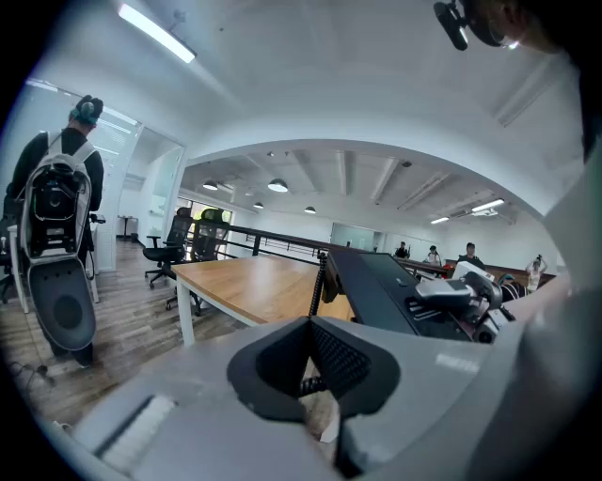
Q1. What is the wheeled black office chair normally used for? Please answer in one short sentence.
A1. It is normally used for sitting on while working at a desk.

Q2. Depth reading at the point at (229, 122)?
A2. 1.84 meters

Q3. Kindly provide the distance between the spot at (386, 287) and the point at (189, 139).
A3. 3.53 meters

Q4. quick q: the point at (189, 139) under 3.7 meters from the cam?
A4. yes

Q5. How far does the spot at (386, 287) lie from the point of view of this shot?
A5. 0.16 meters

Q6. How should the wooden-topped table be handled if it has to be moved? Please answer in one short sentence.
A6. It should be cleared first and then lifted by its frame rather than dragged across the floor.

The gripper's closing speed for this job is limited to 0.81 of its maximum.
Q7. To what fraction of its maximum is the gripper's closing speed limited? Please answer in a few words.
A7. 0.81 of its maximum.

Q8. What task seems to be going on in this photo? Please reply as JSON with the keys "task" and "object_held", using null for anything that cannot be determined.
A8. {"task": "people working with wearable or robotic equipment in an open indoor space; the exact task is unclear", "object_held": null}

